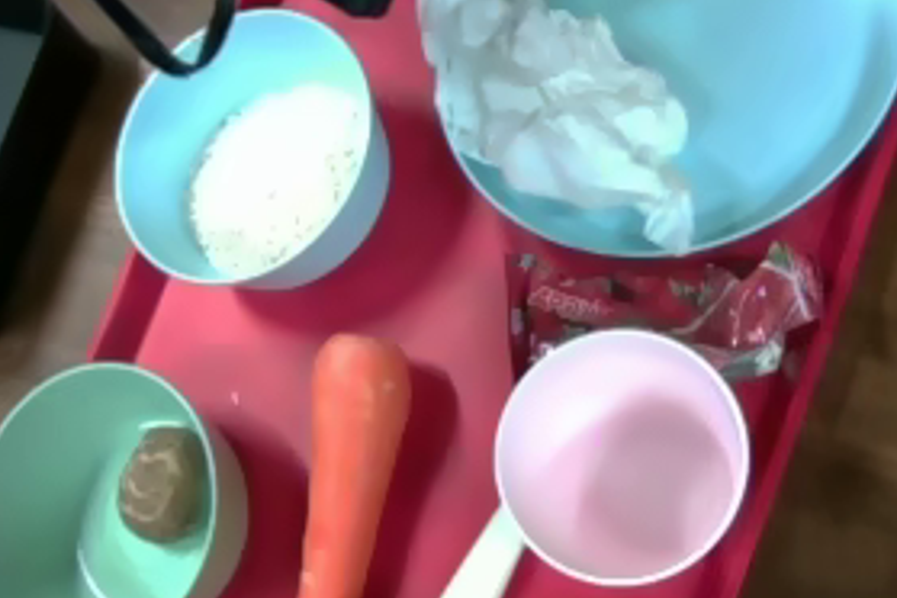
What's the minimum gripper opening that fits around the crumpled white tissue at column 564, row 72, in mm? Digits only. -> 69
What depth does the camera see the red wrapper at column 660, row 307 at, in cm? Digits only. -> 38.0
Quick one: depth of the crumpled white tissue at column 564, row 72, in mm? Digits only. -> 395
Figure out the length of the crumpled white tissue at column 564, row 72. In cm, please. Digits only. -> 11.0
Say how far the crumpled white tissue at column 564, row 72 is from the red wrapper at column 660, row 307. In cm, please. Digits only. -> 9.8
